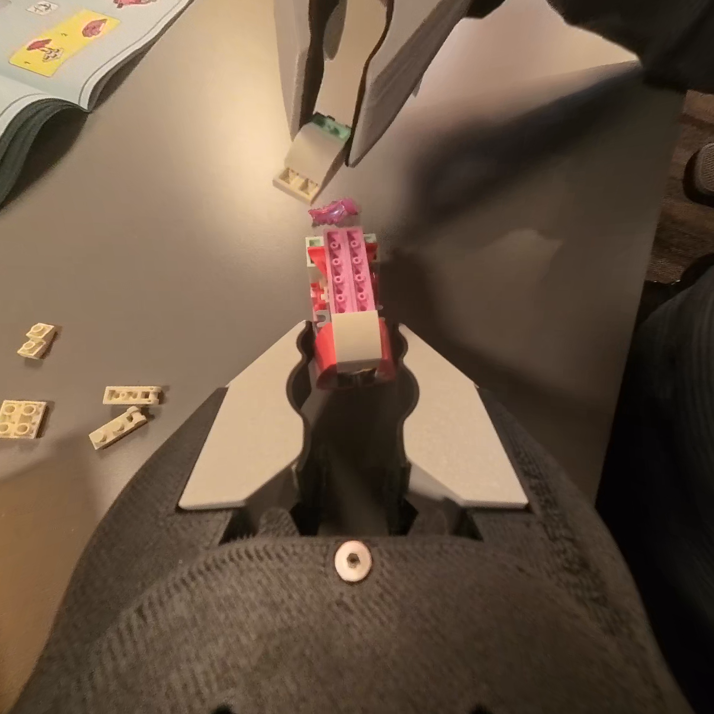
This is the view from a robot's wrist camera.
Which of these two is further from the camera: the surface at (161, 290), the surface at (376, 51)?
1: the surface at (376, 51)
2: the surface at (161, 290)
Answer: 2
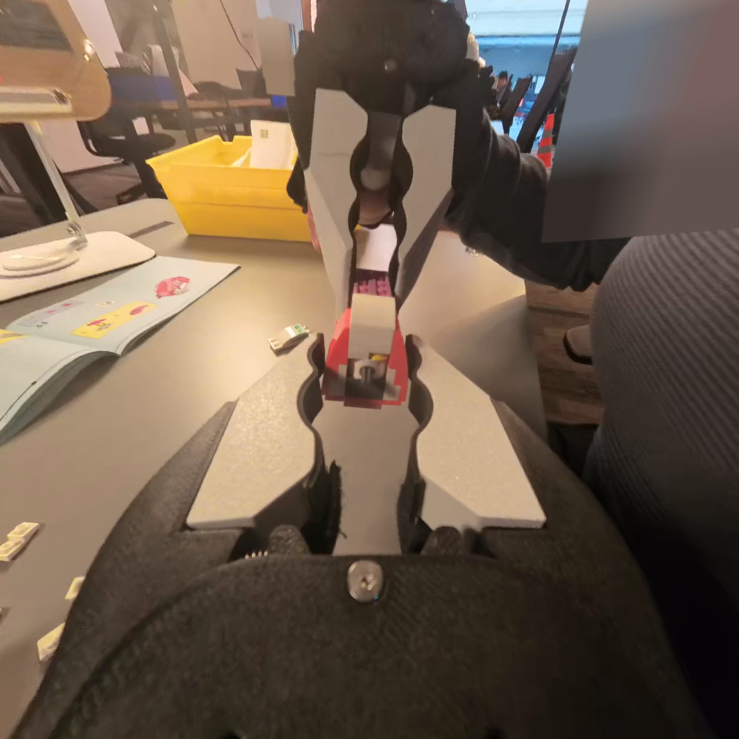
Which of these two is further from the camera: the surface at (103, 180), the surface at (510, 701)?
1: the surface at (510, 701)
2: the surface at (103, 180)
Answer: 2
